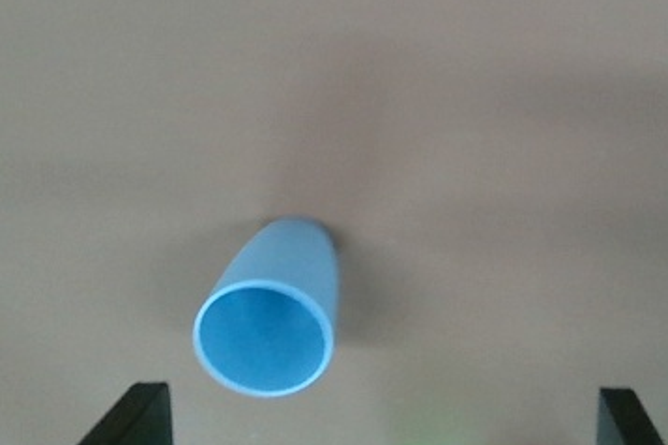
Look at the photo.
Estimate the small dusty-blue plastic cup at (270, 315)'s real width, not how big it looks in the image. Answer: I'd estimate 0.077 m.
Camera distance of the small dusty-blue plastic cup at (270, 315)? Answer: About 0.475 m from the camera.
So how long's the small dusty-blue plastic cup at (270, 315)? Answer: I'd guess 0.113 m.
